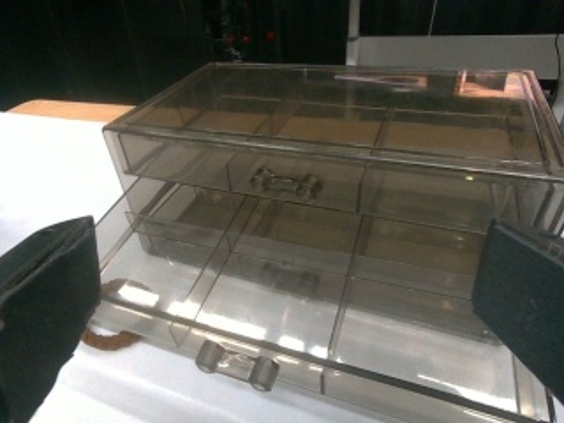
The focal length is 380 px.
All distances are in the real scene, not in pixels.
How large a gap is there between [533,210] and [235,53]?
81.45 inches

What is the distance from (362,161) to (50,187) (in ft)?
1.08

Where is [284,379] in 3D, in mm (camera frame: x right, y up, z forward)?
(1, -71, 161)

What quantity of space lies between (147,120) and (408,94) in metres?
0.17

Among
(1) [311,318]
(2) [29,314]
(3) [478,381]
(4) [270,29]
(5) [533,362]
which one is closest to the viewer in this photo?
(2) [29,314]

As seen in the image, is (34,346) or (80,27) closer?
(34,346)

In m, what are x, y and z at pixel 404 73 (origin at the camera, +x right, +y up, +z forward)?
(0.081, 0.093, 0.264)

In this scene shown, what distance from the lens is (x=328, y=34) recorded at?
2.04 m

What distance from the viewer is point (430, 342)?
0.709 ft

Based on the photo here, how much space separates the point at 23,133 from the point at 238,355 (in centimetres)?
49.0

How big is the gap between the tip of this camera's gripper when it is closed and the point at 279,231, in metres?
0.11

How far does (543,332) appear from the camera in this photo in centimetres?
7.5

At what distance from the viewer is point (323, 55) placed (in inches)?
83.21

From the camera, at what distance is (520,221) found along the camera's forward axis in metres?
0.17

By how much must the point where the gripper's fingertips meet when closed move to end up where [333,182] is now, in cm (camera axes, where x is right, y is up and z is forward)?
(2.7, 2.1, 7.8)

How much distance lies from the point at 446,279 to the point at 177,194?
0.515 feet

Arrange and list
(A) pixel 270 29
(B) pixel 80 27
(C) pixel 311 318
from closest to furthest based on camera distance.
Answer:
(C) pixel 311 318, (B) pixel 80 27, (A) pixel 270 29

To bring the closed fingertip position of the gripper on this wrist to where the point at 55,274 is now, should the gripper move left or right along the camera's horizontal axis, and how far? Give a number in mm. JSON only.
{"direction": "left", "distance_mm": 38}

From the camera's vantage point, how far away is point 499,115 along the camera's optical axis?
214 millimetres

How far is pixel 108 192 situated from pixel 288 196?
22.8 centimetres

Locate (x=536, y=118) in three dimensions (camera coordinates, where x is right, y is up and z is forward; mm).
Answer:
(125, 46, 201)

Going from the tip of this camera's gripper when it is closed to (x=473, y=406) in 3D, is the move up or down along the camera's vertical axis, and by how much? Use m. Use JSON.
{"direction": "down", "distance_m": 0.058}

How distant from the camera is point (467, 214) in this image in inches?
6.95

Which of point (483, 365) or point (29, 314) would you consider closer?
point (29, 314)

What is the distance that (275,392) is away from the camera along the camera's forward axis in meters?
0.20

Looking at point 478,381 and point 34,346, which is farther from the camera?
point 478,381

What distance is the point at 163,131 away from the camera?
0.21m
